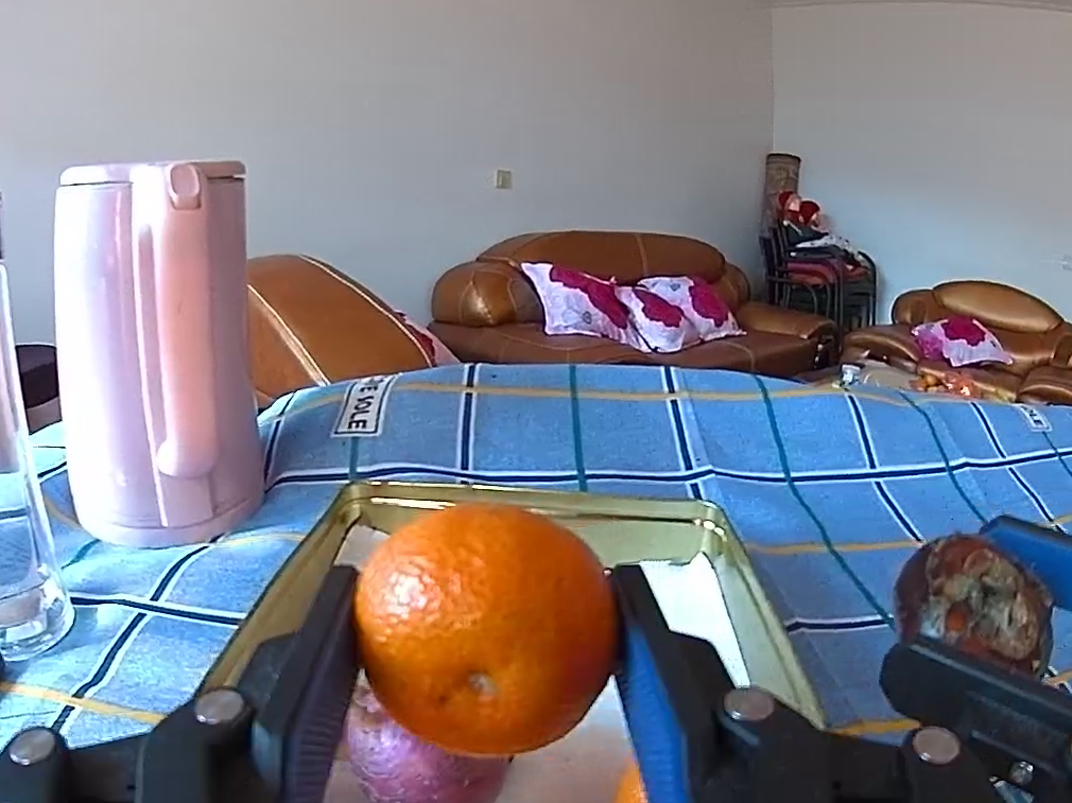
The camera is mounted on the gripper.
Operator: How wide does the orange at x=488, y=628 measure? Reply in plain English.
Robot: The physical width of the orange at x=488, y=628 comes out to 4.2 centimetres.
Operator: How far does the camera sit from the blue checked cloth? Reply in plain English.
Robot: From the viewpoint of this photo, the blue checked cloth is 42.2 centimetres away.
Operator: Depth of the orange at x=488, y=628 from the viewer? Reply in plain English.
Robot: The camera is separated from the orange at x=488, y=628 by 9.4 centimetres.
